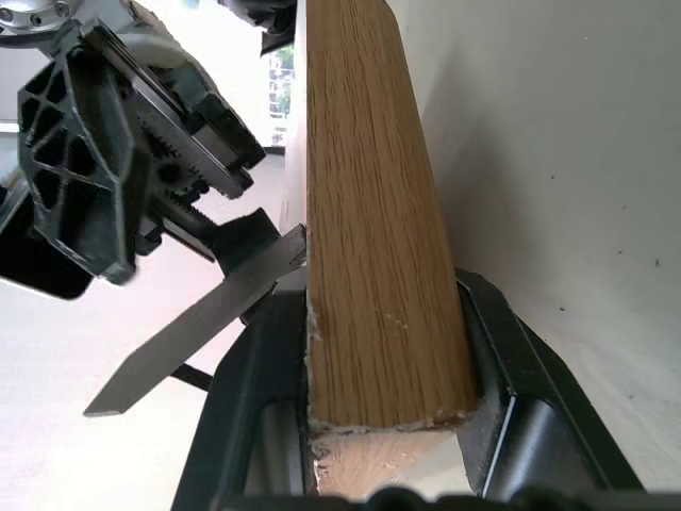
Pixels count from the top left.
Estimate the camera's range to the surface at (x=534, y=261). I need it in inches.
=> Estimated at 4.3 in.
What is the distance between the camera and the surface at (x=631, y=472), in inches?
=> Depth: 2.4 in.
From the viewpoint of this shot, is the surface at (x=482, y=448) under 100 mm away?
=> yes
